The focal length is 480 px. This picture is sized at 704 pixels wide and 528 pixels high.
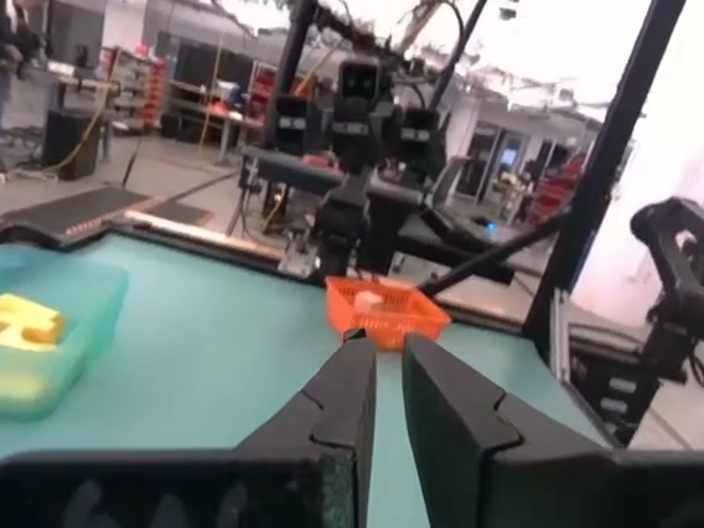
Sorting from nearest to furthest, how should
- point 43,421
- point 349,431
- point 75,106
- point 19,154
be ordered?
1. point 349,431
2. point 43,421
3. point 19,154
4. point 75,106

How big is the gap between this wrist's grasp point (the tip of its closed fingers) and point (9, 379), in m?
0.356

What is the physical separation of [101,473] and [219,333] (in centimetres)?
51.4

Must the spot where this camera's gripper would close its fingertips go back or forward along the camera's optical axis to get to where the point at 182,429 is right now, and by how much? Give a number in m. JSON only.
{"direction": "forward", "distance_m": 0.268}

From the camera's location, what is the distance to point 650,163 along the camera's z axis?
11.738 feet

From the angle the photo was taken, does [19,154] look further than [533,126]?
No

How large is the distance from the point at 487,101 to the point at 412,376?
4.569 m

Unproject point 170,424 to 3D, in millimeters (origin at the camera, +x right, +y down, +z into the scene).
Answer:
(-146, 130, 379)

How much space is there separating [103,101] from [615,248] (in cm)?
433.3

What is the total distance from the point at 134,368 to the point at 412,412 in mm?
413

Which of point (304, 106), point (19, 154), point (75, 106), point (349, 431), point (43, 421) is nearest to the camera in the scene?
point (349, 431)

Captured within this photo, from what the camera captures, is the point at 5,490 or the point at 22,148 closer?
the point at 5,490

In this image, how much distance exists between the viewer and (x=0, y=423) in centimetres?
34.1

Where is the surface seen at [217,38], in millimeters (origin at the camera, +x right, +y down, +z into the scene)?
(-1215, -2038, 4279)

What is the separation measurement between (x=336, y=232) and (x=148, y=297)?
30.4 cm

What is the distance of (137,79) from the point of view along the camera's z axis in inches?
170.20

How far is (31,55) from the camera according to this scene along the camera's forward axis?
368.2cm

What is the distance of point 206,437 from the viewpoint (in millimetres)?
373

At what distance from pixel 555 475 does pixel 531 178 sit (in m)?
4.684

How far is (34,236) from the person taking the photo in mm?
649

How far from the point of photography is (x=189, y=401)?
41.1cm

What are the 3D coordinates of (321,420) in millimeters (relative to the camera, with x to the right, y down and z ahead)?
(-4, 21, 65)

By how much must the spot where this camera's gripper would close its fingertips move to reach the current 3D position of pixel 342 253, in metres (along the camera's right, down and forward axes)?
(-0.025, -0.038, 0.660)

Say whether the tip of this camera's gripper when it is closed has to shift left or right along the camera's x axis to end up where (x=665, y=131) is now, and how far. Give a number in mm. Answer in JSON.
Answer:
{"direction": "right", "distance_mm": 2300}

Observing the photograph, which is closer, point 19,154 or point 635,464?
point 635,464

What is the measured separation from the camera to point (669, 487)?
0.035 metres

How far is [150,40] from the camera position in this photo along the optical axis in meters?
4.257
